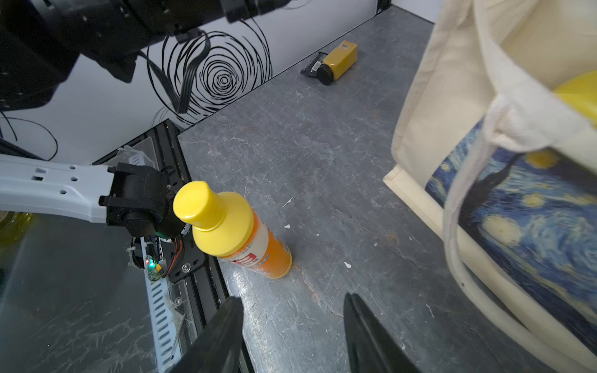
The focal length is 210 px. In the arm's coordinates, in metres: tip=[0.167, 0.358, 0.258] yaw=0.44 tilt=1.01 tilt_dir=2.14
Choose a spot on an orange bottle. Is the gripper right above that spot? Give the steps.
Orange bottle: at (231, 233)
Spot straight below the gripper: (326, 314)
Error right in the image: about -0.061 m
Error up in the image: about 0.050 m
Image right, in the arm's axes = (cos(yaw), sin(yaw)) = (cos(0.44), sin(0.44)) = (0.905, 0.426)
Image up, in the arm's axes = (-sin(yaw), cos(yaw)) = (-0.426, 0.905)
Move = error right * image right + error up * image up = -0.061 * (0.905, 0.426) + 0.050 * (-0.426, 0.905) = (-0.077, 0.019) m
New position = tip + move = (0.167, 0.358) + (-0.077, 0.019) = (0.090, 0.377) m
Length of the move = sqrt((-0.077)^2 + 0.019^2) = 0.079 m
Lined up (within 0.02 m)? 0.079 >= 0.02, so no
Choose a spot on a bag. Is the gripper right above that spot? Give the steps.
Bag: at (517, 33)
Spot straight below the gripper: (326, 314)
Error right in the image: about 0.190 m
Error up in the image: about 0.194 m
Image right, in the arm's axes = (cos(yaw), sin(yaw)) = (cos(0.44), sin(0.44)) = (0.905, 0.426)
Image up, in the arm's axes = (-sin(yaw), cos(yaw)) = (-0.426, 0.905)
Move = error right * image right + error up * image up = 0.190 * (0.905, 0.426) + 0.194 * (-0.426, 0.905) = (0.089, 0.257) m
New position = tip + move = (0.167, 0.358) + (0.089, 0.257) = (0.256, 0.615) m
Length of the move = sqrt(0.089^2 + 0.257^2) = 0.272 m
Lined up (within 0.02 m)? 0.272 >= 0.02, so no
